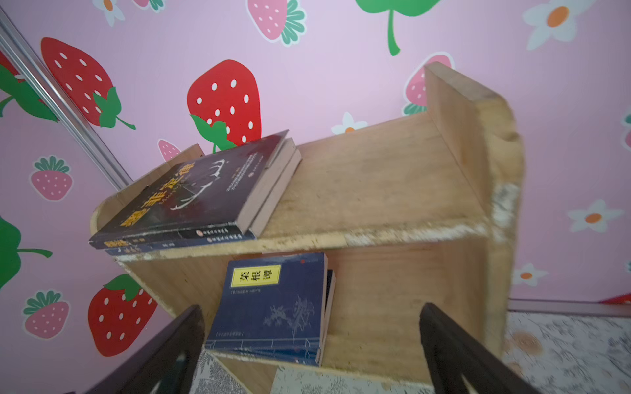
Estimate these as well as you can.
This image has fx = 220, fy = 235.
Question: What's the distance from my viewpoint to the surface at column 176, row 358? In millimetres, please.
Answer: roughly 79 millimetres

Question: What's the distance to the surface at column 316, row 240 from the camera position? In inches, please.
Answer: roughly 6.6 inches

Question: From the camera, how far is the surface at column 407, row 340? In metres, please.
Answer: roughly 0.282 metres

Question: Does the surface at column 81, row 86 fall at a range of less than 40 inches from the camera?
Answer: yep

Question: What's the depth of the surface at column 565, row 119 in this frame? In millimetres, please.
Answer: roughly 310 millimetres

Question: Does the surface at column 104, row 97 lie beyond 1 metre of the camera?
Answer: nope

